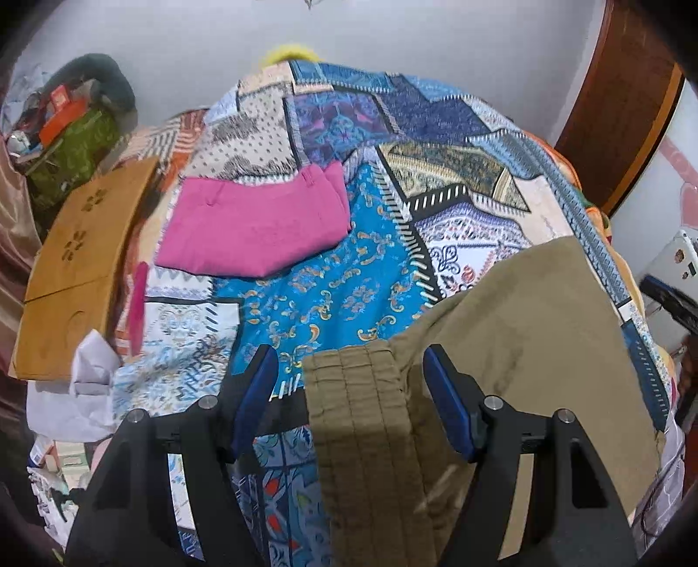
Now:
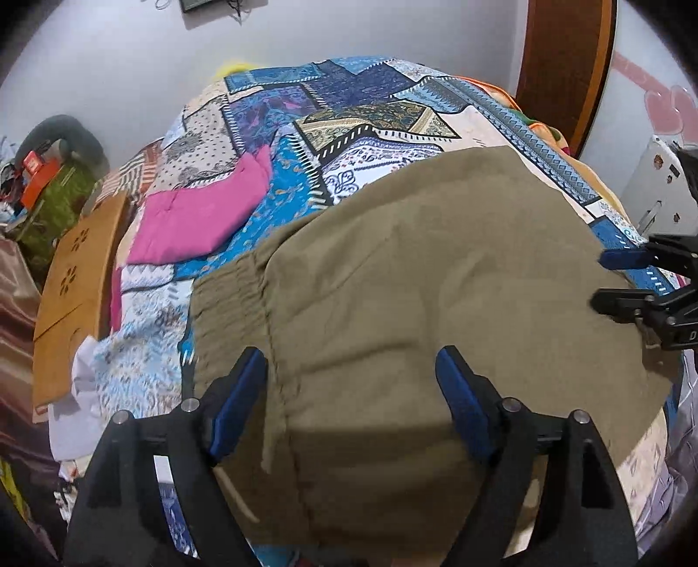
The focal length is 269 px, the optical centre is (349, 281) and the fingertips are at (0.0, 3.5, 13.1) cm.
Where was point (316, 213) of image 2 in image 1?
[433, 299]
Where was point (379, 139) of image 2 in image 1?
[474, 207]
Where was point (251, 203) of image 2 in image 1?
[326, 237]
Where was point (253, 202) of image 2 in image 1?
[328, 237]
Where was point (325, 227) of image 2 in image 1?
[465, 327]
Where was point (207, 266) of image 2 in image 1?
[255, 292]
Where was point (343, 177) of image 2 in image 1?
[447, 252]
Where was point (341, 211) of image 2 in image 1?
[474, 308]
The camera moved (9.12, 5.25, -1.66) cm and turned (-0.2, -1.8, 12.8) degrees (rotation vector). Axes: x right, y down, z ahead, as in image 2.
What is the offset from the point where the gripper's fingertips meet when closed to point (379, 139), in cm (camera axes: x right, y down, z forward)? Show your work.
In image 1: (474, 207)
Lens distortion: too large to triangulate
Depth by eye ~ 27.9 cm
Right of the camera ~ 3.4 cm
Down from the camera ~ -16.5 cm
From the fingertips = (right, down, depth) - fingertips = (3.4, -16.5, 27.9) - (0.0, 3.5, 13.1) = (3.4, -20.0, 14.8) cm
Would closing now pinch that exact spot? no
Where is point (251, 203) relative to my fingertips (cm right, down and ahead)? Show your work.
In image 1: (326, 237)
Lens distortion: too large to triangulate
Depth by eye ~ 29.4 cm
Right of the camera ~ -11.6 cm
Down from the camera ~ -9.2 cm
From the fingertips = (right, down, depth) - fingertips = (-11.6, -9.2, 29.4) - (0.0, 3.5, 13.1) = (-11.6, -12.7, 16.3) cm
Would closing now pinch that exact spot? no
